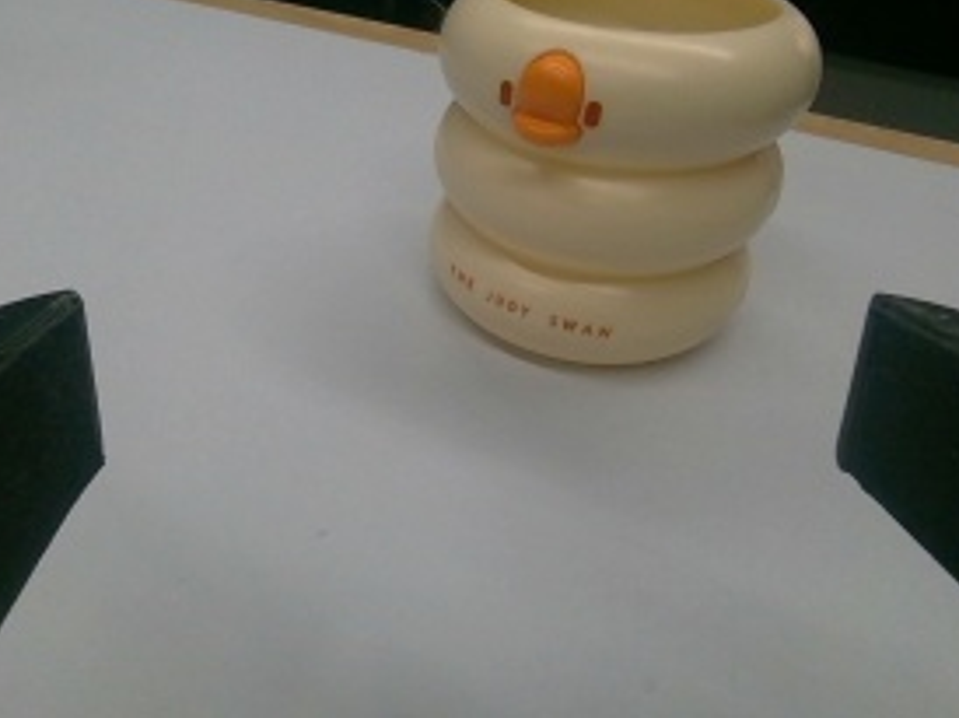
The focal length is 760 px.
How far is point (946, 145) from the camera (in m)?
0.429
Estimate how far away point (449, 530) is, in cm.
18.3
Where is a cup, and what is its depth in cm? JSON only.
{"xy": [617, 162], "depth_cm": 18.7}
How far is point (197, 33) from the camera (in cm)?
48.8
